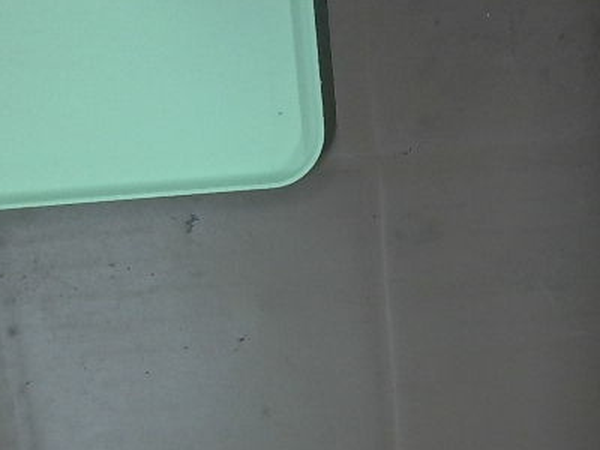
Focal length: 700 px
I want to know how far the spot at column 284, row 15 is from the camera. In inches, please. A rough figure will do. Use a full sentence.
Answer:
Measured from the camera, the spot at column 284, row 15 is 17 inches away.
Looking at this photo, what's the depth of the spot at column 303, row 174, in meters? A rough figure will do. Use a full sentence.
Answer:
The range from the camera to the spot at column 303, row 174 is 0.43 meters.
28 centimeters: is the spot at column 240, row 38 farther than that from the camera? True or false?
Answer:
true
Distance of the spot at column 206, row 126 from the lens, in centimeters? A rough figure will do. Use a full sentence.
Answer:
The estimated depth of the spot at column 206, row 126 from the camera is 44 centimeters.
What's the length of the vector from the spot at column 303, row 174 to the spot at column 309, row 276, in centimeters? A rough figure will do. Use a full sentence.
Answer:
distance from the spot at column 303, row 174 to the spot at column 309, row 276 is roughly 7 centimeters
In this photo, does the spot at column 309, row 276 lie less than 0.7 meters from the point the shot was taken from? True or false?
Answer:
true
